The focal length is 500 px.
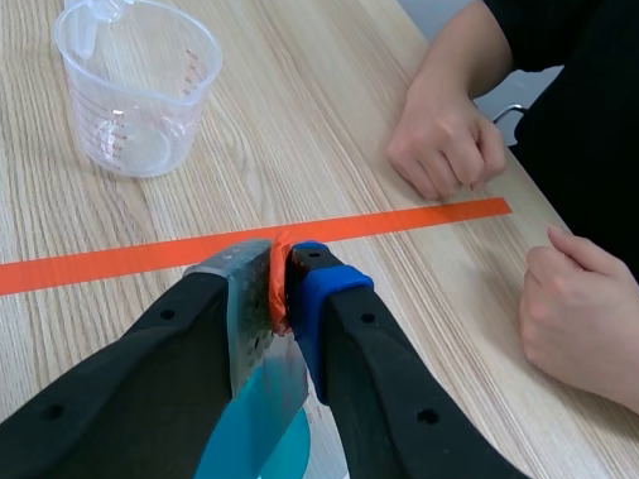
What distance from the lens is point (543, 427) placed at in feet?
1.127

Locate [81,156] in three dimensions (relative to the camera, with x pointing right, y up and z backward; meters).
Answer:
(-0.163, 0.057, -0.341)

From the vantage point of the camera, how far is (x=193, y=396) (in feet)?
0.296

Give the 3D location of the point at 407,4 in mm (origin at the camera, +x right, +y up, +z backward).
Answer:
(152, 406, -854)

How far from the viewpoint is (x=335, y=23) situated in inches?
22.36

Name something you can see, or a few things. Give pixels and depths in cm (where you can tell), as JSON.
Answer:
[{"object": "blue liquid", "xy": [253, 454]}, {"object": "metal sheet", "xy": [287, 382]}, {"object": "empty cup", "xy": [139, 75], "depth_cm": 35.2}]

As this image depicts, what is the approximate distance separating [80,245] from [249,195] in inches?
4.84

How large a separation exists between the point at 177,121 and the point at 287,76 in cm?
20.3

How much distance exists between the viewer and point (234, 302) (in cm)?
10.5

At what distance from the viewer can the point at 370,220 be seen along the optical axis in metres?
0.403

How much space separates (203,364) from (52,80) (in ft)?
1.180

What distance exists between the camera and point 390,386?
7.2 cm

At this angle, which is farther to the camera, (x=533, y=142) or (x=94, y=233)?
(x=533, y=142)

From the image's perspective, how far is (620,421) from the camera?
372mm

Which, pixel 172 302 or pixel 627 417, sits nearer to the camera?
pixel 172 302

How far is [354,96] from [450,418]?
0.462 meters

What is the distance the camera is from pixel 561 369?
1.166 ft

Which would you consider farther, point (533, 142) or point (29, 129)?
point (533, 142)
